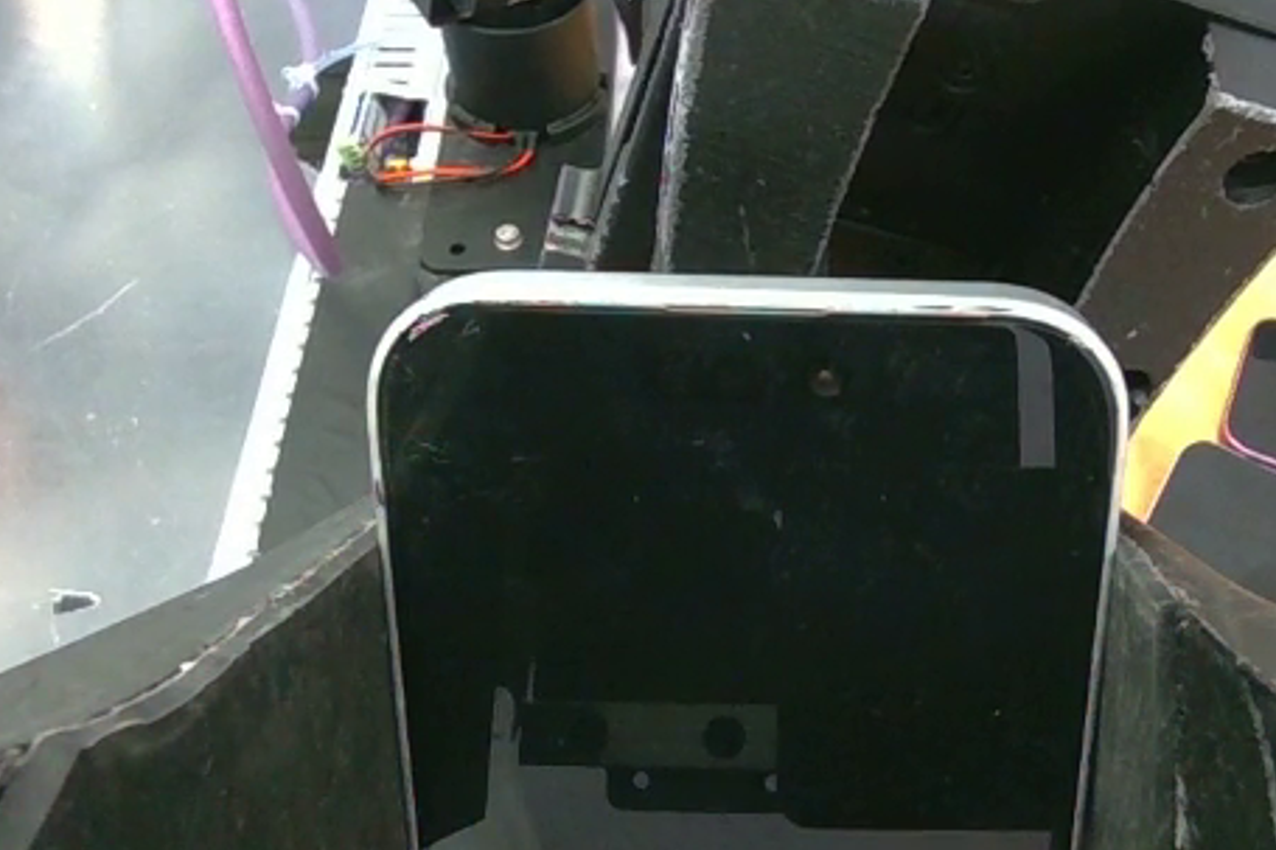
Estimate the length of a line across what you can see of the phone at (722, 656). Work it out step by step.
Actual span ~ 7.0 cm
Edge pixels: (399, 656), (1095, 656)
Apparent span = 1095 - 399 = 696 px
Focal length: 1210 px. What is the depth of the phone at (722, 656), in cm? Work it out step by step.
Depth = focal length * actual span / apparent span = 1210 * 7.0 / 696 = 12.2 cm
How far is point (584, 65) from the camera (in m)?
0.50
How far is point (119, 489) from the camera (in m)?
0.40
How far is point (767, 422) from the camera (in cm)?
11.1
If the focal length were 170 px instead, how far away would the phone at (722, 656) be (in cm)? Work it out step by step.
Depth = focal length * actual span / apparent span = 170 * 7.0 / 696 = 1.7 cm
